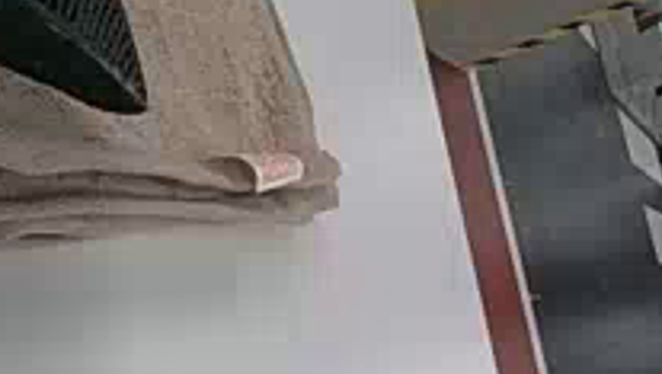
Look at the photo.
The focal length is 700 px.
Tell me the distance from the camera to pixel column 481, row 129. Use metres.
3.04

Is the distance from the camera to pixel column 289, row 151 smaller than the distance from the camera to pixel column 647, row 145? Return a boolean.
True

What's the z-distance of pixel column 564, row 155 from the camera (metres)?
4.19

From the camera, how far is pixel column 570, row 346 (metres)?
3.22

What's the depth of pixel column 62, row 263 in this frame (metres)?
0.21

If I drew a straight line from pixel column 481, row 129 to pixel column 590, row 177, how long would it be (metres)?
1.89

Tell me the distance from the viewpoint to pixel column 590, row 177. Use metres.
4.57

